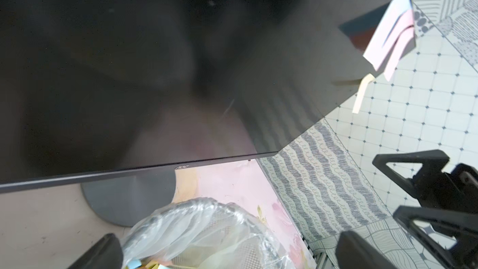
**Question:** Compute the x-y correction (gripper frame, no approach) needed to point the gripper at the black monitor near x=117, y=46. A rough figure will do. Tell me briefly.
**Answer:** Shift 3 inches to the left and 2 inches up.

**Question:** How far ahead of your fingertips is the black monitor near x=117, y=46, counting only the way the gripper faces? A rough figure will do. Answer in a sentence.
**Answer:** For the fingertips to be even with the black monitor near x=117, y=46, the arm must advance 4 inches.

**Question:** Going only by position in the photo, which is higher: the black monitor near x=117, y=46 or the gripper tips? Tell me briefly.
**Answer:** In the photo, the black monitor near x=117, y=46 appears higher than the gripper tips.

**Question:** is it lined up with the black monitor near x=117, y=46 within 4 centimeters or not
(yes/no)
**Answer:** No.

